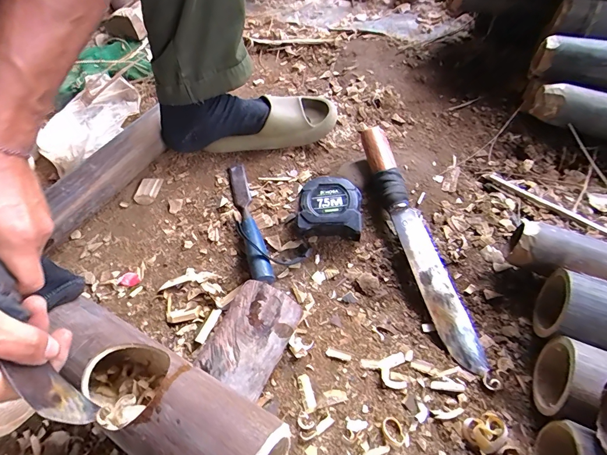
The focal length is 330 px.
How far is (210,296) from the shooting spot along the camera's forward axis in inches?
16.28

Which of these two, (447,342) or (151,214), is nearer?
(447,342)

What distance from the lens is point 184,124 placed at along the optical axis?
501mm

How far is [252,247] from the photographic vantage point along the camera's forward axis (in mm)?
415

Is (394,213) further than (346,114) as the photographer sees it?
No

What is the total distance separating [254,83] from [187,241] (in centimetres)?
39.4

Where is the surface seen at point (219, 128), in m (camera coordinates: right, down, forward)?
(-0.131, -0.154, 0.520)

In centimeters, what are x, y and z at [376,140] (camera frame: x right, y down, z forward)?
(10.7, -12.8, 49.2)

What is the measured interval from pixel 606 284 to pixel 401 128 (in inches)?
14.30

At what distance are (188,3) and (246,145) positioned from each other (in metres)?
0.206

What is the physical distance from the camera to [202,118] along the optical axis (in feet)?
1.642

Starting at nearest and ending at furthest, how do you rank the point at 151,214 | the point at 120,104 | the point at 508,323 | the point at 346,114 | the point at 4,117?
the point at 4,117, the point at 508,323, the point at 151,214, the point at 346,114, the point at 120,104

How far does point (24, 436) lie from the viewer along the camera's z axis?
33.6 centimetres

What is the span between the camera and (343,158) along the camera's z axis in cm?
54.7

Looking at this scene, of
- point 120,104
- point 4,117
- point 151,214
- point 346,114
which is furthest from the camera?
point 120,104

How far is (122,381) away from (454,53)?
0.778 meters

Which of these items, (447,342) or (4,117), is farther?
(447,342)

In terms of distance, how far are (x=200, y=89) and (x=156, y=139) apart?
120mm

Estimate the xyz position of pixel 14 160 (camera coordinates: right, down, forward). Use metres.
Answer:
(-0.225, -0.052, 0.260)

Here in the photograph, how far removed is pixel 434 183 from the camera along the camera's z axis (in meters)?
0.503

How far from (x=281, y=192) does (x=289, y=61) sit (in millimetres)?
380

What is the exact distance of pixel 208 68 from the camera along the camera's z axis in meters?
0.450

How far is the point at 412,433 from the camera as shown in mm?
320
